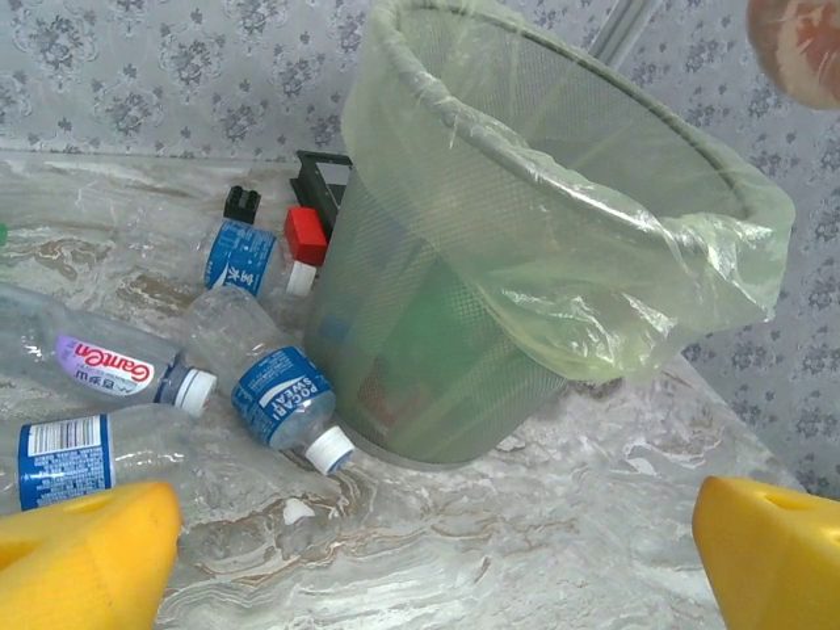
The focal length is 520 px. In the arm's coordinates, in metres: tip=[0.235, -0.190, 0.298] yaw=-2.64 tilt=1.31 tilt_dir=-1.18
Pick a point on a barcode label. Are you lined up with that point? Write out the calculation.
Barcode label: pixel (66, 460)
Spot straight below the gripper: below the image
Gap right in the image ≈ -0.123 m
Gap up in the image ≈ 0.107 m
Image right, in the arm's axes = (cos(yaw), sin(yaw)) = (cos(-2.64), sin(-2.64)) = (-0.877, -0.481)
Image up, in the arm's axes = (-sin(yaw), cos(yaw)) = (0.481, -0.877)
Move = gap right × image right + gap up × image up = -0.123 × (-0.877, -0.481) + 0.107 × (0.481, -0.877) = (0.159, -0.035) m
Target = tip + move = (0.235, -0.190) + (0.159, -0.035) = (0.394, -0.225) m
Length of the move = √(0.159² + (-0.035)²) = 0.163 m
Lined up (within 0.02 m)? 0.163 ≥ 0.02, so no
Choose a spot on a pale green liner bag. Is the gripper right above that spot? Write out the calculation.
Pale green liner bag: pixel (683, 276)
Spot straight below the gripper: below the image
Gap right in the image ≈ 0.127 m
Gap up in the image ≈ 0.142 m
Image right, in the arm's axes = (cos(yaw), sin(yaw)) = (cos(-2.64), sin(-2.64)) = (-0.877, -0.481)
Image up, in the arm's axes = (-sin(yaw), cos(yaw)) = (0.481, -0.877)
Move = gap right × image right + gap up × image up = 0.127 × (-0.877, -0.481) + 0.142 × (0.481, -0.877) = (-0.043, -0.186) m
Target = tip + move = (0.235, -0.190) + (-0.043, -0.186) = (0.192, -0.376) m
Length of the move = √((-0.043)² + (-0.186)²) = 0.191 m
Lined up (within 0.02 m)? 0.191 ≥ 0.02, so no
